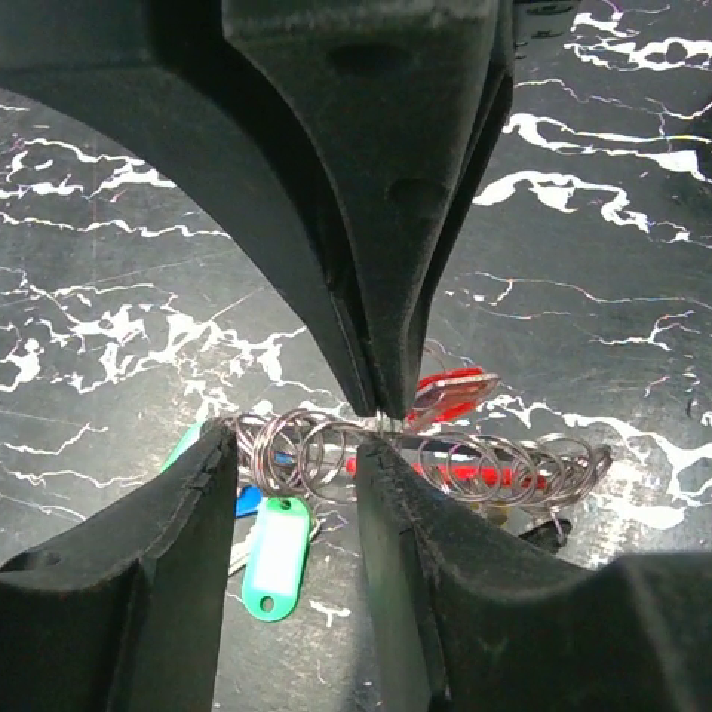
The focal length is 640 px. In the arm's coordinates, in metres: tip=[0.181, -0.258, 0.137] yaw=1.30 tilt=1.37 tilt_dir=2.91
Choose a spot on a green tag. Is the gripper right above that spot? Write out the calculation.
Green tag: at (278, 552)
Spot straight below the gripper: (294, 438)
Offset right in the image: about -0.029 m
Offset up in the image: about -0.002 m
Image right, in the arm's axes = (cos(yaw), sin(yaw)) = (cos(1.30), sin(1.30)) = (0.267, 0.964)
Image up, in the arm's axes = (-sin(yaw), cos(yaw)) = (-0.964, 0.267)
Move = offset right * image right + offset up * image up = -0.029 * (0.267, 0.964) + (-0.002) * (-0.964, 0.267) = (-0.006, -0.028) m
Goal = tip + move = (0.181, -0.258) + (-0.006, -0.028) = (0.175, -0.286) m
Distance to move = sqrt((-0.006)^2 + (-0.028)^2) = 0.029 m
Lined up (within 0.02 m)? 0.029 >= 0.02, so no
